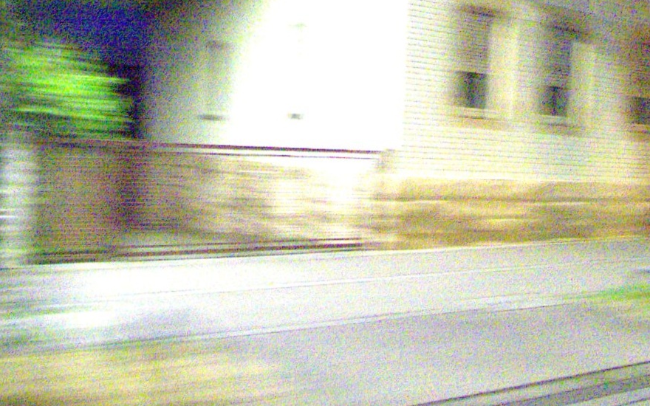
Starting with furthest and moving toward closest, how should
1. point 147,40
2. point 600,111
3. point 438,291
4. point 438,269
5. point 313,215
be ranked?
point 147,40 > point 600,111 > point 313,215 > point 438,269 > point 438,291

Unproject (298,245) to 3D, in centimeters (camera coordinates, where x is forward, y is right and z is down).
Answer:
(1002, -36, 56)

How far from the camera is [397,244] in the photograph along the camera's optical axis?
10.1 m

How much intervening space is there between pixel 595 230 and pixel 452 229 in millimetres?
3169

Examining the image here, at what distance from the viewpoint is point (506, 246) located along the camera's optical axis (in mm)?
10396

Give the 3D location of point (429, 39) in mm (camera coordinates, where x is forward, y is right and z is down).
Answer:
(10372, 1508, -2270)

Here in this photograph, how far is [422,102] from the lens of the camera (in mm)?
10442

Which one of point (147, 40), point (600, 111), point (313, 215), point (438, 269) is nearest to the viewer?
point (438, 269)

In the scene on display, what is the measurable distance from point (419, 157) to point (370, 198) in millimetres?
1035

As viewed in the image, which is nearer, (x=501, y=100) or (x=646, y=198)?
(x=501, y=100)

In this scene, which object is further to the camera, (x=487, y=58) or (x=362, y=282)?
(x=487, y=58)

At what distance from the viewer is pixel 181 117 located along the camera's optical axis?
17.1m

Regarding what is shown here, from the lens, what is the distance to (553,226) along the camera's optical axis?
471 inches

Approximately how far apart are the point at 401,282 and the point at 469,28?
483 centimetres

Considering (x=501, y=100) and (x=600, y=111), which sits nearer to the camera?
(x=501, y=100)

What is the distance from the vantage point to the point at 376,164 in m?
10.1

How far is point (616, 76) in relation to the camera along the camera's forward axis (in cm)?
1259

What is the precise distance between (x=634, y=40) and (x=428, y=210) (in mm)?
5672

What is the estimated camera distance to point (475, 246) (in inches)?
404

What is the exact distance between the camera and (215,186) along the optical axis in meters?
15.0

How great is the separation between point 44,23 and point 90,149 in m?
4.29

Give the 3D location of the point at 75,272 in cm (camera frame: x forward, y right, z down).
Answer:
(742, -252, 67)

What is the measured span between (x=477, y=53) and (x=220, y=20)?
605cm
